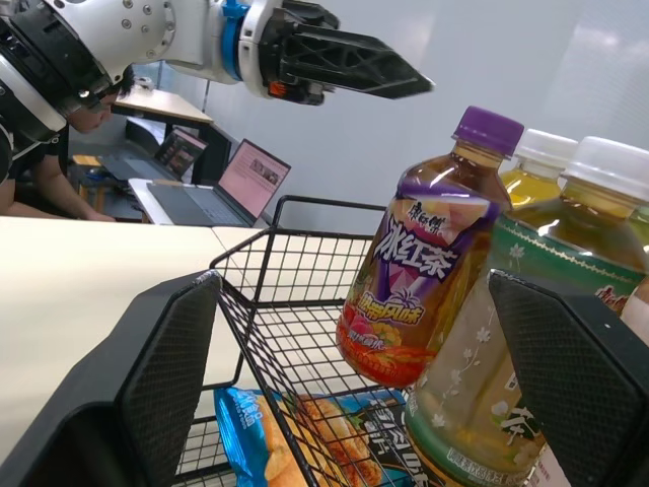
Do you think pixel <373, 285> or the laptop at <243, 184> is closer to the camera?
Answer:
pixel <373, 285>
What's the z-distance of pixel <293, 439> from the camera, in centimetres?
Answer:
13.6
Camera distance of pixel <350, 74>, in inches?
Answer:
9.2
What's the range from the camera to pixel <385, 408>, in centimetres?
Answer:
31.9
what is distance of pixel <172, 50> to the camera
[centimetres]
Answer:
27.6
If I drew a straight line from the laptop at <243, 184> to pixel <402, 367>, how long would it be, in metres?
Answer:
1.099
